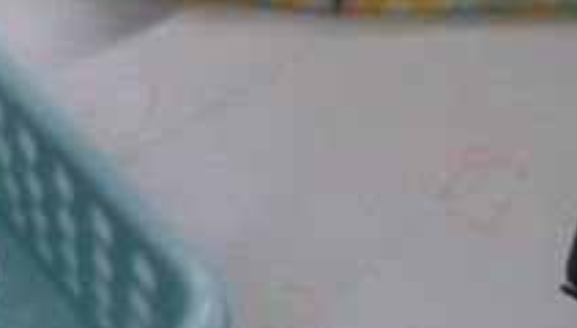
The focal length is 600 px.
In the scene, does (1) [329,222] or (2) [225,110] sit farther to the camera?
(2) [225,110]

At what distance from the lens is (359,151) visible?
0.255 meters

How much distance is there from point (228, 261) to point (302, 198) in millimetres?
42

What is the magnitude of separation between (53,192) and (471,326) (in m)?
0.151

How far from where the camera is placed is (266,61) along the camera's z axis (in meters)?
0.277

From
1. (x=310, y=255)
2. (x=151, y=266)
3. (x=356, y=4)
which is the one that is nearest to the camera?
(x=151, y=266)

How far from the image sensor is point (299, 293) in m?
0.207

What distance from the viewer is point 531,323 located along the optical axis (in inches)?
8.63

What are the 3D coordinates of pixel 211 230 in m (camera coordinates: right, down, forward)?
(-0.028, 0.025, 0.216)

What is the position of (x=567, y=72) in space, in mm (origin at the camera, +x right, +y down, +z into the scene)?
(137, -45, 311)

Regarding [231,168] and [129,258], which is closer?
[129,258]

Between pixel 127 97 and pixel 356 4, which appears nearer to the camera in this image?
pixel 127 97

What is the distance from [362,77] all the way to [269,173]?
0.074 metres

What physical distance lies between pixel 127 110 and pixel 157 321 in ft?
0.428

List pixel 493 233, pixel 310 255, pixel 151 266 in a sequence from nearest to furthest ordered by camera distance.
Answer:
pixel 151 266
pixel 310 255
pixel 493 233

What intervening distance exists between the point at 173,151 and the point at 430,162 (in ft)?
0.354

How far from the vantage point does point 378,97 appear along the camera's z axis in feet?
0.907

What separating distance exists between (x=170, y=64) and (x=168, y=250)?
165 mm

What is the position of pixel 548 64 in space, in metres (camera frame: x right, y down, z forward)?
(0.128, -0.049, 0.311)

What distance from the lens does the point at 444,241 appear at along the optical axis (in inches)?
9.23

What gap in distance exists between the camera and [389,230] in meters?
0.232

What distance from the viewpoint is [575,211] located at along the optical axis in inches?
10.12

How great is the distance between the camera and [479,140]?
272 mm
